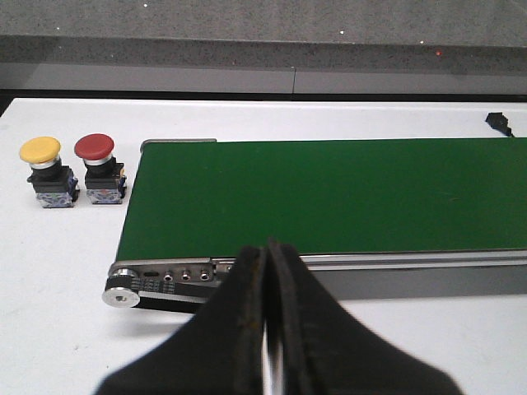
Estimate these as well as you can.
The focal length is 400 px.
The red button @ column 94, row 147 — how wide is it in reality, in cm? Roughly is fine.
4 cm
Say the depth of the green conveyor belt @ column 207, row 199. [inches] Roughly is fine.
15 in
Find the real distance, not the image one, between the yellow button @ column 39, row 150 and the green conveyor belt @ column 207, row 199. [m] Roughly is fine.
0.18 m
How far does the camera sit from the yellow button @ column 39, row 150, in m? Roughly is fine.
0.41 m
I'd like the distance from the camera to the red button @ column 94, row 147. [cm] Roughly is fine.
41 cm
